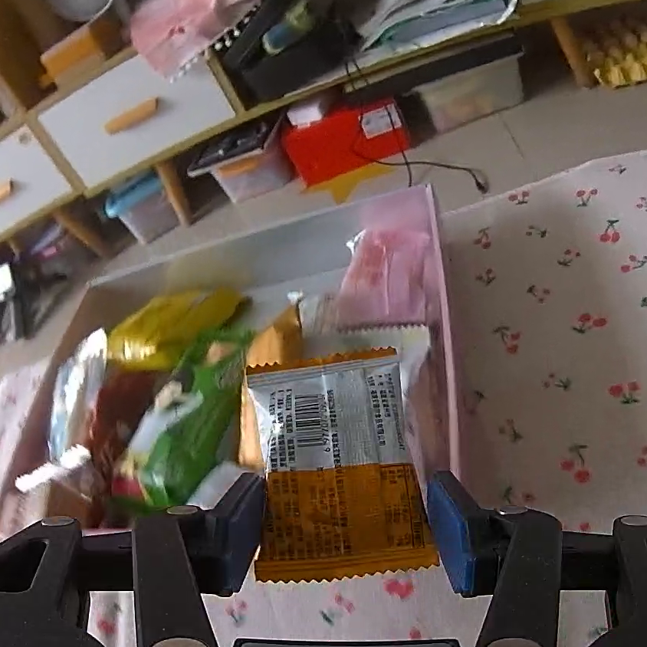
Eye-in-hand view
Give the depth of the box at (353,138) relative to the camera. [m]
Approx. 1.013 meters
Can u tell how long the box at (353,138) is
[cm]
Approx. 22.3 centimeters
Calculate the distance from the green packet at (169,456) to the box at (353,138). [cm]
Approx. 89.0 centimeters
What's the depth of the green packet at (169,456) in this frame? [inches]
Approx. 9.5 inches
